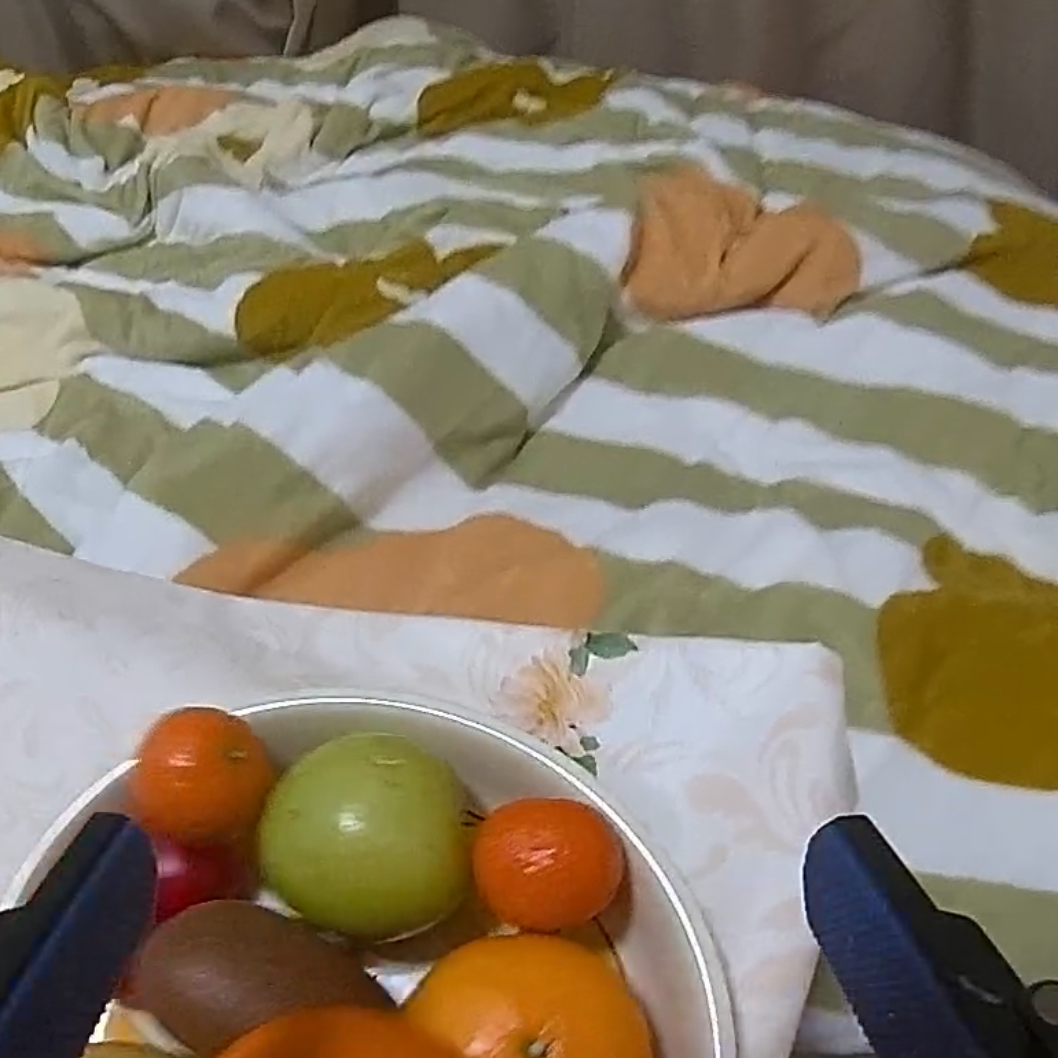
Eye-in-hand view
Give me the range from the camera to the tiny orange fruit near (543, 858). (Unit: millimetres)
183

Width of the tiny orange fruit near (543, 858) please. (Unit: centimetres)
3.5

